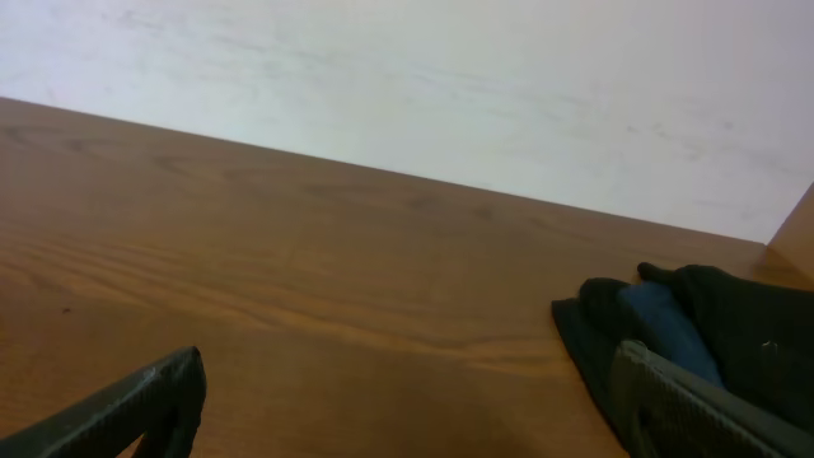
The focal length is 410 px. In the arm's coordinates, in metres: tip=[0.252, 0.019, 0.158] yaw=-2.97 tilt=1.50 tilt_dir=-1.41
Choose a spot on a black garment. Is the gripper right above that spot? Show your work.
Black garment: pixel (753, 317)
Where the gripper would land: below the image
Error right in the image ≈ 0.338 m
Error up in the image ≈ 0.224 m
Image right, in the arm's axes = (cos(yaw), sin(yaw)) = (cos(-2.97), sin(-2.97)) = (-0.985, -0.171)
Image up, in the arm's axes = (-sin(yaw), cos(yaw)) = (0.171, -0.985)
Move = error right × image right + error up × image up = 0.338 × (-0.985, -0.171) + 0.224 × (0.171, -0.985) = (-0.295, -0.278) m
Goal = tip + move = (0.252, 0.019) + (-0.295, -0.278) = (-0.043, -0.259) m
Length of the move = √((-0.295)² + (-0.278)²) = 0.405 m
Lined up (within 0.02 m)? 0.405 ≥ 0.02, so no
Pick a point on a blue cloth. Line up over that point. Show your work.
Blue cloth: pixel (649, 298)
Where the gripper would land: below the image
Error right in the image ≈ 0.260 m
Error up in the image ≈ 0.253 m
Image right, in the arm's axes = (cos(yaw), sin(yaw)) = (cos(-2.97), sin(-2.97)) = (-0.985, -0.171)
Image up, in the arm's axes = (-sin(yaw), cos(yaw)) = (0.171, -0.985)
Move = error right × image right + error up × image up = 0.260 × (-0.985, -0.171) + 0.253 × (0.171, -0.985) = (-0.213, -0.294) m
Goal = tip + move = (0.252, 0.019) + (-0.213, -0.294) = (0.039, -0.275) m
Length of the move = √((-0.213)² + (-0.294)²) = 0.363 m
Already lined up (within 0.02 m)? 0.363 ≥ 0.02, so no
